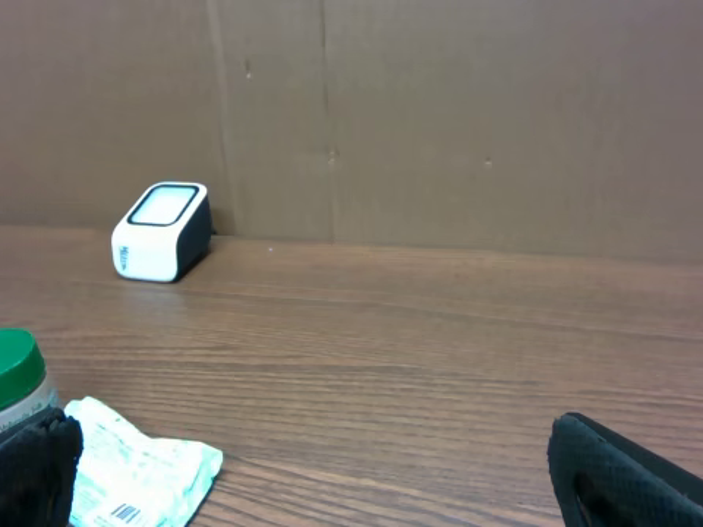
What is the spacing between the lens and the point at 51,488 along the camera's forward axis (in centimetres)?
7.9

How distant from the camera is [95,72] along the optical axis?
63.3 centimetres

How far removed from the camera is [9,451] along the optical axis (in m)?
0.070

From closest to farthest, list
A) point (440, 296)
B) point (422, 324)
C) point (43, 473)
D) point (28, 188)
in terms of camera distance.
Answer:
1. point (43, 473)
2. point (422, 324)
3. point (440, 296)
4. point (28, 188)

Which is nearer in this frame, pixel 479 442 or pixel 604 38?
pixel 479 442

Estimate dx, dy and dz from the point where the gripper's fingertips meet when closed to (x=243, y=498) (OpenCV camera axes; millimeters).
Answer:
(-61, 112, 198)

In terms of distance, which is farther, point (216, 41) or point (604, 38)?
point (216, 41)

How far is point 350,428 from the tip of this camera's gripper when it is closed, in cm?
26.5

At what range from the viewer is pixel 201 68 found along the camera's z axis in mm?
599

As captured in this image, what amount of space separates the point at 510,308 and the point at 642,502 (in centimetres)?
43.5

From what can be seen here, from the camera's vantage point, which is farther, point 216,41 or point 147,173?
point 147,173

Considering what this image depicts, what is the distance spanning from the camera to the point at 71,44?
0.625 m

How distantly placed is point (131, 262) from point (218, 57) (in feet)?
0.914

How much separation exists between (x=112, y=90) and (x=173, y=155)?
12.2cm

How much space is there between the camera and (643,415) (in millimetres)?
356

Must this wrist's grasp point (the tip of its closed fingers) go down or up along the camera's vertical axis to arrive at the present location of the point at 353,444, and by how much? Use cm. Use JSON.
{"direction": "down", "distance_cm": 9.2}

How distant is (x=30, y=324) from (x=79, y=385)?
0.144 m

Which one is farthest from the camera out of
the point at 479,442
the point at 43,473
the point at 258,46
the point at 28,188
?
the point at 28,188

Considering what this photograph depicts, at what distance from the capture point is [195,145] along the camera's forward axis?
2.120 ft

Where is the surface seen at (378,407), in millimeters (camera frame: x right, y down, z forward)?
(20, 110, 364)

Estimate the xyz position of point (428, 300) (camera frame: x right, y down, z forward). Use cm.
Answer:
(8.1, 3.9, 50.8)

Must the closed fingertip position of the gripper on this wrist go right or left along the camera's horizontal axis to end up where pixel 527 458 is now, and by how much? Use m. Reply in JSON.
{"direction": "right", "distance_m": 0.123}

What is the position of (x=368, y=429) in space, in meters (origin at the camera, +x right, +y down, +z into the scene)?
(0.012, 0.120, 0.344)

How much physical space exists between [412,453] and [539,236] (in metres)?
0.372

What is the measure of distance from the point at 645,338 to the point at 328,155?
1.306 ft

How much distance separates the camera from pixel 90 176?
70.8cm

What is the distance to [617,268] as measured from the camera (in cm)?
56.7
